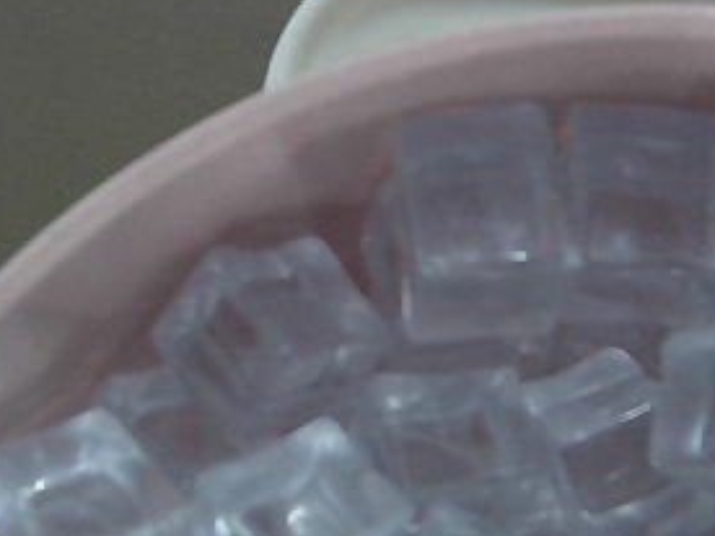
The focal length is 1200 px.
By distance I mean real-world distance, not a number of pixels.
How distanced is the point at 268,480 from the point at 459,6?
0.102m

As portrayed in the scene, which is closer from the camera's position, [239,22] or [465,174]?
[465,174]

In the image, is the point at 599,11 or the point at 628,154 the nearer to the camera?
the point at 628,154

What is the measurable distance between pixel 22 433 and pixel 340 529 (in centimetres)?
4.4

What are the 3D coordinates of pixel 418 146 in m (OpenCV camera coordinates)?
(0.007, -0.015, 0.147)

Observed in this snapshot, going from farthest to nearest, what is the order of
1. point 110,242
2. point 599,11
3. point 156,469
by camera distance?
1. point 599,11
2. point 156,469
3. point 110,242

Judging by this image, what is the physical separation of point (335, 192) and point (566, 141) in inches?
1.20

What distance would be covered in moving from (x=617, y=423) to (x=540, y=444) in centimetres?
1.1

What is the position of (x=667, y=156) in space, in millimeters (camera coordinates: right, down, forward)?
(39, -14, 149)

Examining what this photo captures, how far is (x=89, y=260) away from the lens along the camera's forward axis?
0.448 feet

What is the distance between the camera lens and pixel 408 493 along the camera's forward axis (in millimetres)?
165

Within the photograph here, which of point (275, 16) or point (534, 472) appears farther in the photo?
point (275, 16)

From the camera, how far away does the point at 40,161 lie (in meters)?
0.230

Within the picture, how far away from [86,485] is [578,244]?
0.071m

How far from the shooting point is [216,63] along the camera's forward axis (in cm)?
22.6

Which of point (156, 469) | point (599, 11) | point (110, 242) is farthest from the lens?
point (599, 11)

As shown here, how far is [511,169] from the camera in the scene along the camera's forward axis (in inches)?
5.81

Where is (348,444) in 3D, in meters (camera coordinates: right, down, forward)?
(-0.001, 0.024, 0.164)

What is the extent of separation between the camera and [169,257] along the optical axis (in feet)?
0.501

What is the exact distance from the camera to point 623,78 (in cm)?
14.3

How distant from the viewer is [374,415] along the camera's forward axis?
16.7 cm

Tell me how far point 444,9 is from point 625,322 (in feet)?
0.279

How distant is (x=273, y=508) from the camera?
6.33 inches
